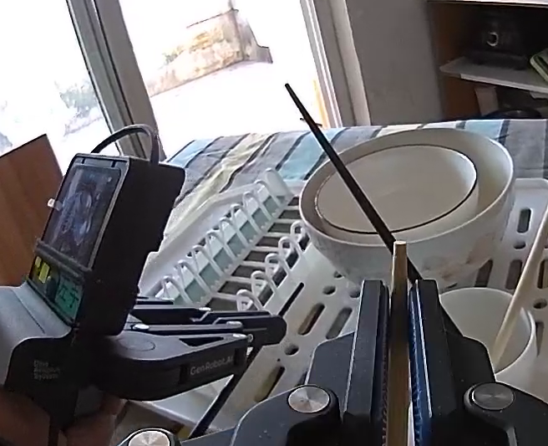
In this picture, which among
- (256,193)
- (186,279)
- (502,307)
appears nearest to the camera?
(502,307)

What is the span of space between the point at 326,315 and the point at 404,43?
1318 mm

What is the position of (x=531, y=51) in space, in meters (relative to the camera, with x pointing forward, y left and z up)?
(1.320, -0.750, 0.505)

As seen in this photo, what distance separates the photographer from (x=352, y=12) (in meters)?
1.37

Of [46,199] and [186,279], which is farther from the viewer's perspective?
[46,199]

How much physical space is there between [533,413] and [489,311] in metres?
0.19

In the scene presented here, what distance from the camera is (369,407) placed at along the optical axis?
81 millimetres

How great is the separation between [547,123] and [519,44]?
1.02 m

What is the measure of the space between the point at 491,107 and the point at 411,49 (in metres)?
0.39

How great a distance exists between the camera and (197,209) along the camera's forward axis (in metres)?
0.56

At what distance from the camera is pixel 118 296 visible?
214 mm

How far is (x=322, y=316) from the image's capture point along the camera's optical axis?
14.68 inches

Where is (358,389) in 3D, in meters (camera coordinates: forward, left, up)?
(0.086, -0.014, -0.029)

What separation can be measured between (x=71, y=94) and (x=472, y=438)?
1.35m

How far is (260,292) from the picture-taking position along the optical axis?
0.41 meters

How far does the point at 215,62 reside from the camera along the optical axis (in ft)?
10.89

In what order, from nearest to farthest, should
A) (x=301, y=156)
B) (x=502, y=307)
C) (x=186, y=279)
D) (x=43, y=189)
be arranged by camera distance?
(x=502, y=307) < (x=186, y=279) < (x=301, y=156) < (x=43, y=189)

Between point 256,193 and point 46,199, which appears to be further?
point 46,199

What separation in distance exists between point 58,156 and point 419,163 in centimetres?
111.3

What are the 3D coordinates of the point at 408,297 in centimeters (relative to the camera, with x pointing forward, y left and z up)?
(11.7, -3.1, -1.8)

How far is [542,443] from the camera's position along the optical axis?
63mm

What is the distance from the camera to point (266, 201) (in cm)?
52.8

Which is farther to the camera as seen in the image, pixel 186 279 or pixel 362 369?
pixel 186 279
